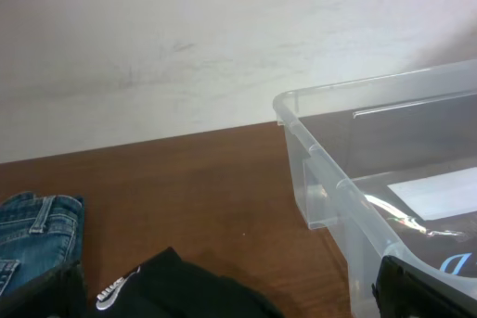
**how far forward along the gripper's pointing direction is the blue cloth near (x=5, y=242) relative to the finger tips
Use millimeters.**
190 mm

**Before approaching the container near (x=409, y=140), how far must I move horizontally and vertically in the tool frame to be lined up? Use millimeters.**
Right 224 mm / down 64 mm

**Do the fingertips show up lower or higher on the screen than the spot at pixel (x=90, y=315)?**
Higher

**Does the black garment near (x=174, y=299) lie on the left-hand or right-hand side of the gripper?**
Left

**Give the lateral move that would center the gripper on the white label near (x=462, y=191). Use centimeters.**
Right 26.9 cm

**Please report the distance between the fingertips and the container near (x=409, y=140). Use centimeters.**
37.1 cm

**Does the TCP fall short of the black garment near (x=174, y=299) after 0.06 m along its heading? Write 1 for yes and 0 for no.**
1

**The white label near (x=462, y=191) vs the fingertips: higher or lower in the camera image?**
Higher

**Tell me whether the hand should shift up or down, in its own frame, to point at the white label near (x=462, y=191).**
Down

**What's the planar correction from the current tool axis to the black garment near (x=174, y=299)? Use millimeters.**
Left 47 mm / down 126 mm

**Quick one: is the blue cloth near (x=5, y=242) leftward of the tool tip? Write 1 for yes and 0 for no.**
1

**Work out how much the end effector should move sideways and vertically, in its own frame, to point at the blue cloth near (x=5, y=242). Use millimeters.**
Left 254 mm / down 148 mm

